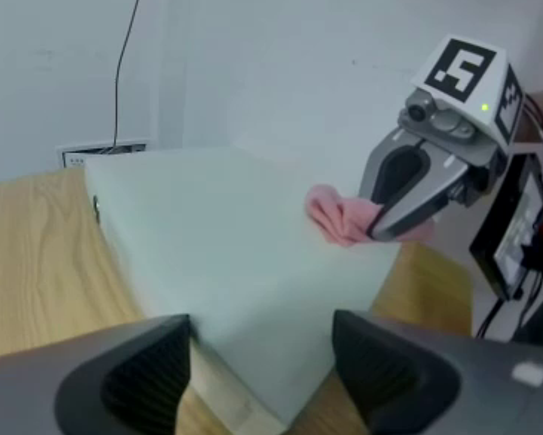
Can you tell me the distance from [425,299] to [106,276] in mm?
337

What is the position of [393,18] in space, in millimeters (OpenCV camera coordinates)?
(204, -317, 263)

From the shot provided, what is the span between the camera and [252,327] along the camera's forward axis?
0.096 metres

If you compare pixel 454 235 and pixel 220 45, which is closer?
pixel 454 235

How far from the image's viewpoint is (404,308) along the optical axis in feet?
0.704

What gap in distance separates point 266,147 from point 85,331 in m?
0.479

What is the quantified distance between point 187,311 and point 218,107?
2.029 feet

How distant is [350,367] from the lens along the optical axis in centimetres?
7.7

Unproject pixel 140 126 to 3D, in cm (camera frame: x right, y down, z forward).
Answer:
(-44.4, -30.6, 65.3)

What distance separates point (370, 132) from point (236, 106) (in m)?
0.355

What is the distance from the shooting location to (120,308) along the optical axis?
0.502ft

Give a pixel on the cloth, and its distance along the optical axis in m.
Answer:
(337, 214), 0.197 m

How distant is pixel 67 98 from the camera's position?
451 millimetres

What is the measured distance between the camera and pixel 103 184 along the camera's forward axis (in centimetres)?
18.3

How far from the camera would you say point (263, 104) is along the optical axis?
0.485 meters

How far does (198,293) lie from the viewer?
0.102 metres

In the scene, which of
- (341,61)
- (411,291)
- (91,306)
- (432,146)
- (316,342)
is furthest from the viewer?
(341,61)

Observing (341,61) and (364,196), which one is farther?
(341,61)
